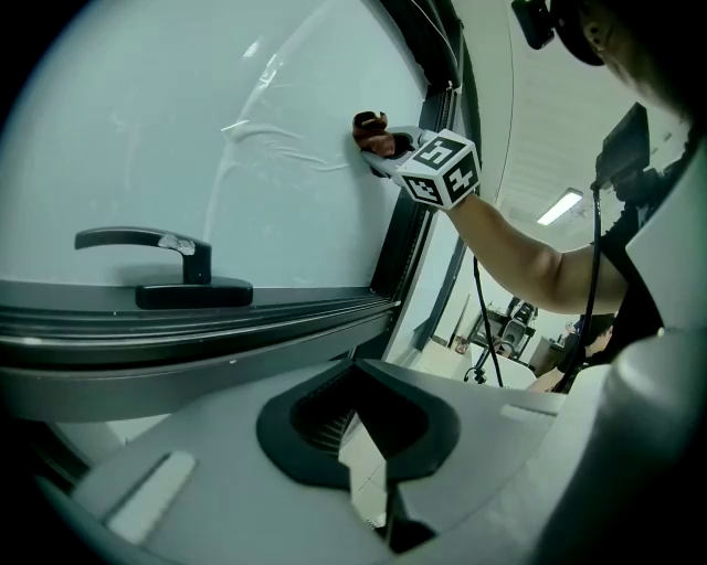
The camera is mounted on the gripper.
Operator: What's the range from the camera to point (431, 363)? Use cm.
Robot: 195.6 cm
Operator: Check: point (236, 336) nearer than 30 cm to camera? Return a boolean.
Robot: True
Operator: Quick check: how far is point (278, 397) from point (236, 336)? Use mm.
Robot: 116 mm
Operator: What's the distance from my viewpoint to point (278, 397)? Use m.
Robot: 0.061 m
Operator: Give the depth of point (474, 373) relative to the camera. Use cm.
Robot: 94.9 cm
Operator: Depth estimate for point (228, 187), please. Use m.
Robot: 0.149 m
